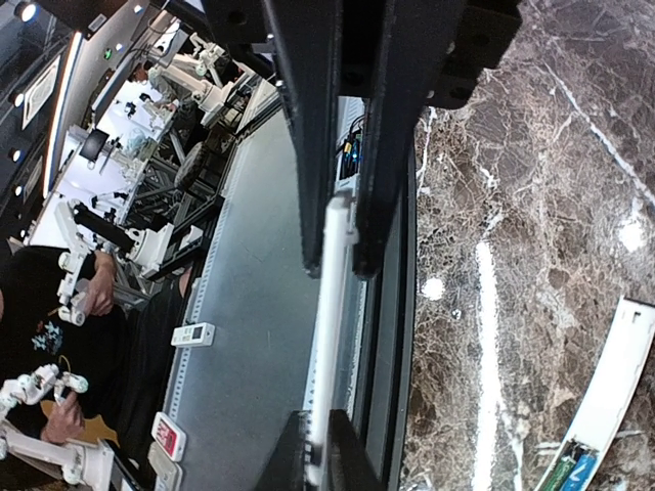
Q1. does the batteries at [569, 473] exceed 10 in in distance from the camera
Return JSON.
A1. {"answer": false}

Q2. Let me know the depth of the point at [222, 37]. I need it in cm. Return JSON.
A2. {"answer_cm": 11.1}

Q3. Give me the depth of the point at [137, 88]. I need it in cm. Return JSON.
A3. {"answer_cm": 312.7}

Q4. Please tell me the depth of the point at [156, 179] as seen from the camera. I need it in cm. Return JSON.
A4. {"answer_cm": 323.2}

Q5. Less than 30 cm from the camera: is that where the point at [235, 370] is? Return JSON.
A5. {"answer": false}

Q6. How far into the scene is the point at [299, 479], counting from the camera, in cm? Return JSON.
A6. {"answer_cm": 6.1}

